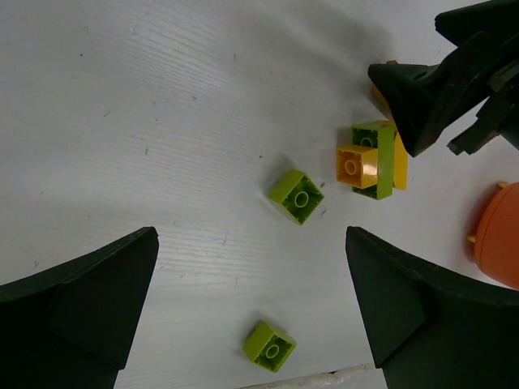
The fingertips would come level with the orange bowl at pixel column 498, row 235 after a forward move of 13.3 centimetres.
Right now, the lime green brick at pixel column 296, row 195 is 10.3 centimetres from the gripper tips.
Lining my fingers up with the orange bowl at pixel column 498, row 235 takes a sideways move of 30.7 centimetres right.
